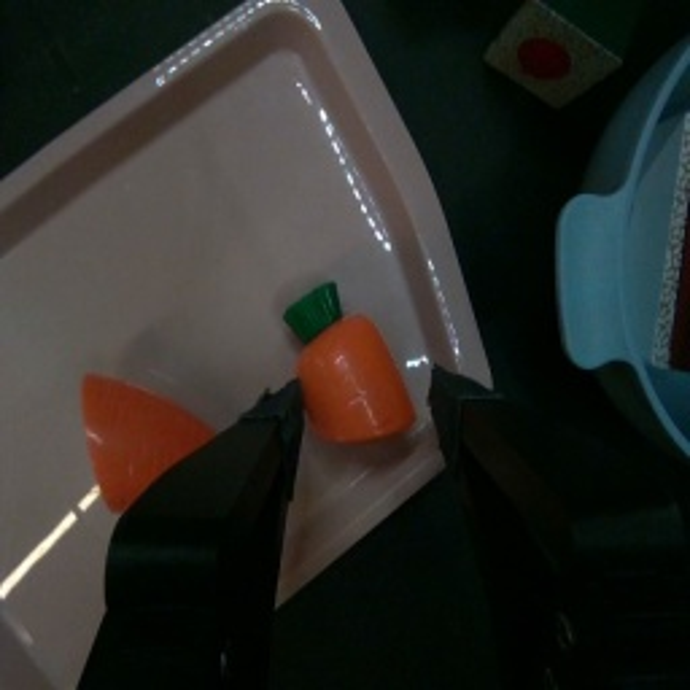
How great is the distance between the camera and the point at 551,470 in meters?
0.081

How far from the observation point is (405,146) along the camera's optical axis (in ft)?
0.531

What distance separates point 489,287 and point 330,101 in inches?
3.34

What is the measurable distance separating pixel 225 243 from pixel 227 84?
0.147 feet

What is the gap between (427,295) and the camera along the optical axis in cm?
16.9

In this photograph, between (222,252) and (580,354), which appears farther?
(222,252)

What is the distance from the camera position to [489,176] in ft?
0.567

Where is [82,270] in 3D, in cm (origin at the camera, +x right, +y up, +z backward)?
(-10.0, 2.2, -15.9)

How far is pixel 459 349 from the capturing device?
6.62 inches

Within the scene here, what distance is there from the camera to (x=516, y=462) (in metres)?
0.087

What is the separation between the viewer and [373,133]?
0.161 metres

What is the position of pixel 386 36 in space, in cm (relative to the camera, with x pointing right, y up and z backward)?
(1.7, 9.2, -16.6)

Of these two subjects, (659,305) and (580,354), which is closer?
(580,354)

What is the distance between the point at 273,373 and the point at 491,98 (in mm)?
122

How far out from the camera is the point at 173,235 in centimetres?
16.2

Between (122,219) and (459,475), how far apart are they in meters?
0.139

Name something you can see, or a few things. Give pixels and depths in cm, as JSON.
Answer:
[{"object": "blue bowl", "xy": [634, 257], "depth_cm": 17.0}, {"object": "tray", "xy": [243, 243], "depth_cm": 16.4}]
